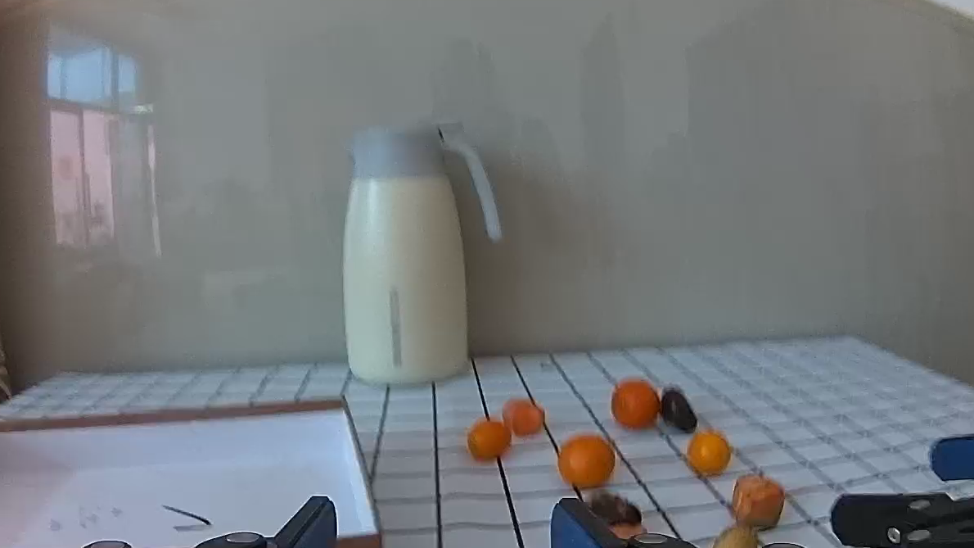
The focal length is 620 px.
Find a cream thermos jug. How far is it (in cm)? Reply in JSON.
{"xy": [405, 287], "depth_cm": 63.2}
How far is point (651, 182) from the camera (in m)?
0.735
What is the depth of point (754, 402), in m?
0.564
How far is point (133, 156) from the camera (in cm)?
70.7
